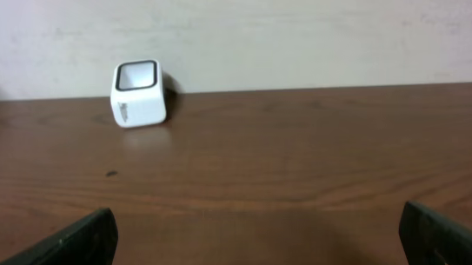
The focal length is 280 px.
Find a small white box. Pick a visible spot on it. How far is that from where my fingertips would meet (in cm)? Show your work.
Where the fingertips would meet: pixel (252, 231), depth ≈ 9.5 cm
Small white box: pixel (136, 92), depth ≈ 46.9 cm
Forward = object depth - fingertip depth = 46.9 - 9.5 = 37.4 cm
Right of the fingertips ≈ -19.3 cm
Down from the fingertips ≈ -9.3 cm
Distance = √(forward² + right² + down²) = √(37.4² + (-19.3)² + (-9.3)²) = 43.1 cm
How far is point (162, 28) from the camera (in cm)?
54.5
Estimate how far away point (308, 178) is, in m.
0.36
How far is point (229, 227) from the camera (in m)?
0.30
